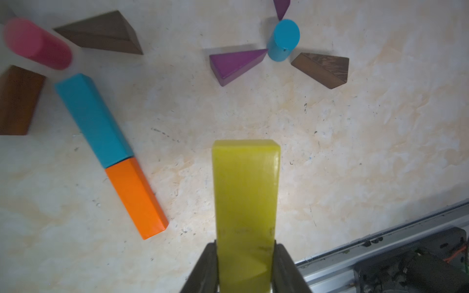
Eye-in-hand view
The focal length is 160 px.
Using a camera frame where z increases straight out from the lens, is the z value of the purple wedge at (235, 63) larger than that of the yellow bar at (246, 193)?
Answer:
yes
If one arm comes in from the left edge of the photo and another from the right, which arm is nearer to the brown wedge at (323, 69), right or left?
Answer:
right
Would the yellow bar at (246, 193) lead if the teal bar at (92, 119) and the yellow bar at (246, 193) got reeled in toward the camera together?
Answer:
yes
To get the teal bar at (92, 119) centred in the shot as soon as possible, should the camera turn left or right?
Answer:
left
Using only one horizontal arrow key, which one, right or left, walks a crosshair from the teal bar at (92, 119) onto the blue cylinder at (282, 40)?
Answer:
right
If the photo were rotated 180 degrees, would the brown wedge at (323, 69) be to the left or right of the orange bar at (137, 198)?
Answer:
left
